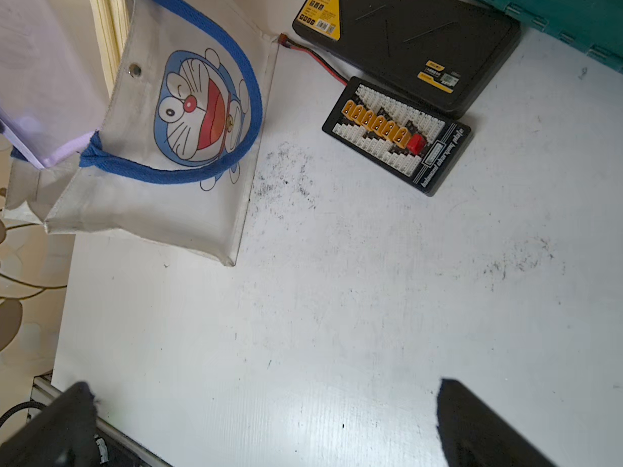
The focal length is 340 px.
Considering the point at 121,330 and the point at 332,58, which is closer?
the point at 332,58

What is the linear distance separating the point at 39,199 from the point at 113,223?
0.142 meters

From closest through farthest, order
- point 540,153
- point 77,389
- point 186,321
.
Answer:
point 77,389, point 540,153, point 186,321

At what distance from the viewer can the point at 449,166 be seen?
33.5 centimetres

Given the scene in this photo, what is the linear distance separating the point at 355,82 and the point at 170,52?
0.659 feet

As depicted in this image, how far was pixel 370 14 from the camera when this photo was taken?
37.6 centimetres

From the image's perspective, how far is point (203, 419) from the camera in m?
0.459

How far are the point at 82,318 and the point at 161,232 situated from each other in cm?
45.2

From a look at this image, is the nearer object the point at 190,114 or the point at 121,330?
the point at 190,114

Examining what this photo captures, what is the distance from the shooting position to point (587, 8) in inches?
10.40

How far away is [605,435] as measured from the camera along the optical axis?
0.924ft

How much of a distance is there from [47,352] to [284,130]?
785 millimetres

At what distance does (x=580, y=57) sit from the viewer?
308 mm

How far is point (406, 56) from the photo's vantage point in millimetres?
351

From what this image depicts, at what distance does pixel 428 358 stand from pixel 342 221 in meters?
0.149

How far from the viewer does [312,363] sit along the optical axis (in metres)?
0.392

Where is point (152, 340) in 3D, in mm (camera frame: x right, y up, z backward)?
(-262, -164, -535)

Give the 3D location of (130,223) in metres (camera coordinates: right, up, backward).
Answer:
(-0.192, 0.010, -0.335)

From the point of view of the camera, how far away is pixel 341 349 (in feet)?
1.242

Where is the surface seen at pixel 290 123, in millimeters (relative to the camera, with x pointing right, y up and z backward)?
(-29, 138, -446)

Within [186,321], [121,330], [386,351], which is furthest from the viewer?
[121,330]

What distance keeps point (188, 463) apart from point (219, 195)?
1.127 ft

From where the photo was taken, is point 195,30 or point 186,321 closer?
point 195,30
